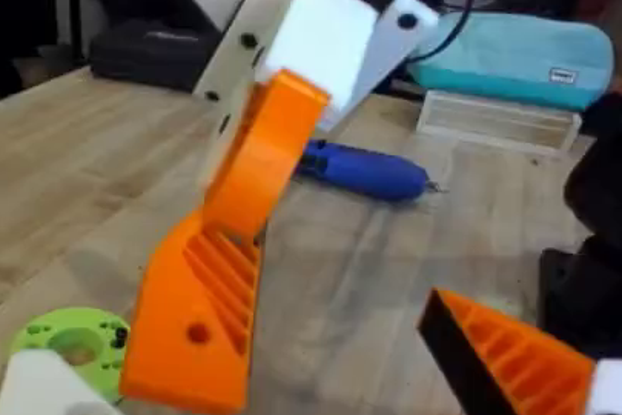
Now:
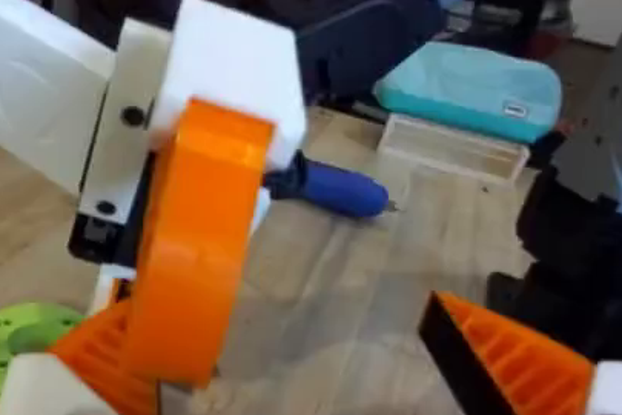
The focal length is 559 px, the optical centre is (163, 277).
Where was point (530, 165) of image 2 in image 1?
[583, 132]
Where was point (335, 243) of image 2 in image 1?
[374, 228]
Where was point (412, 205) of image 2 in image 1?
[455, 184]
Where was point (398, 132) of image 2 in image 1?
[437, 110]
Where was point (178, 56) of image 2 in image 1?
moved
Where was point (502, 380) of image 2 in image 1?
on the gripper
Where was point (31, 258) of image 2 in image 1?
[68, 264]
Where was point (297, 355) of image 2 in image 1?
[337, 347]
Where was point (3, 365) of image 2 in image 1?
hidden
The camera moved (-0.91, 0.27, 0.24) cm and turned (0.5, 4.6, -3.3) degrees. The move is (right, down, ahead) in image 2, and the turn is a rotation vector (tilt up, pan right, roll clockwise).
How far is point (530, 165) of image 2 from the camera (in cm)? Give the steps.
In image 1: (583, 132)
Lens distortion: small
Corrected for the turn = (583, 132) rotated by (-0.5, -4.6, 3.3) degrees = (523, 167)
Shift in x = 523 - 530 = -7 px, too small to triangulate
Depth by eye ≈ 84.9 cm
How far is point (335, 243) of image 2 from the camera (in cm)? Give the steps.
In image 1: (374, 228)
Lens distortion: small
Corrected for the turn = (374, 228) rotated by (-0.5, -4.6, 3.3) degrees = (326, 245)
Shift in x = 326 - 335 = -9 px, too small to triangulate
Depth by eye ≈ 58.4 cm
